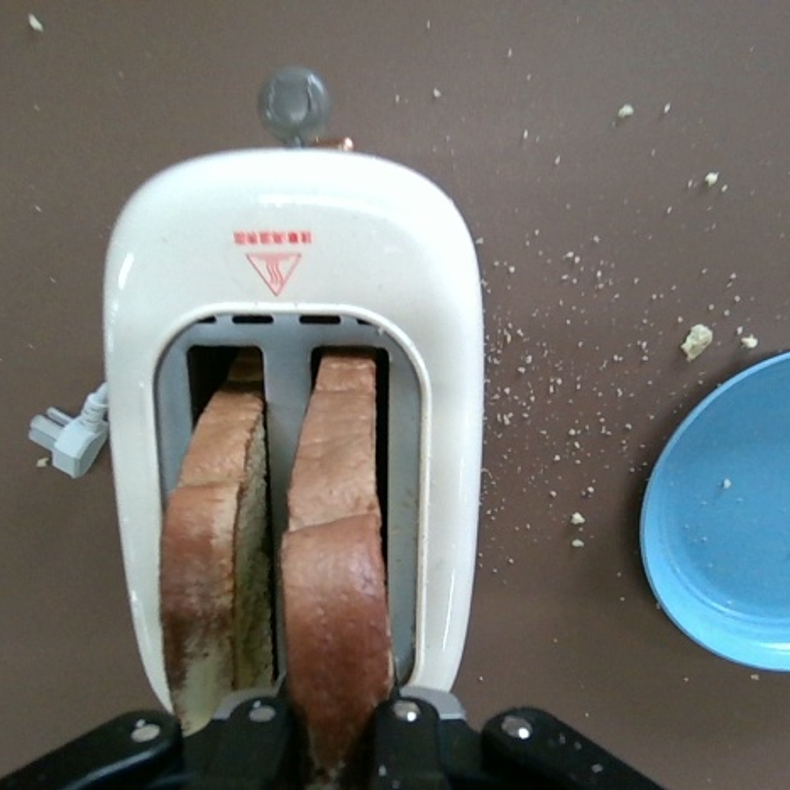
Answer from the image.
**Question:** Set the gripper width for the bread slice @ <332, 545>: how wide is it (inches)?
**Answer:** 0.8 in

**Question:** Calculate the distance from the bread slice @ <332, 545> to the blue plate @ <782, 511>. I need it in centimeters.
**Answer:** 35.7 cm

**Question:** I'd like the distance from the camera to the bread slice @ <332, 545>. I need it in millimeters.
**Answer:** 124 mm

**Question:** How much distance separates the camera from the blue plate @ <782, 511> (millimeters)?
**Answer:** 383 mm

